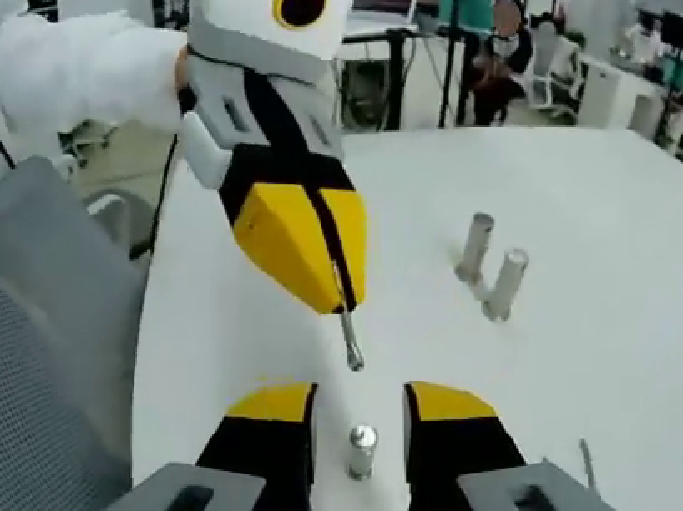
For point (x=525, y=144) versus point (x=214, y=116), the deeper object is point (x=525, y=144).
Between point (x=591, y=373) and point (x=237, y=89), the one that lies farther from the camera is point (x=591, y=373).
The estimated depth of point (x=177, y=435) from the camera is 8.0 inches.
Between point (x=59, y=263) and point (x=501, y=151), the nearer to the camera turns out to be point (x=59, y=263).
Between point (x=237, y=89) and point (x=501, y=151), the distance is 20.4 inches.
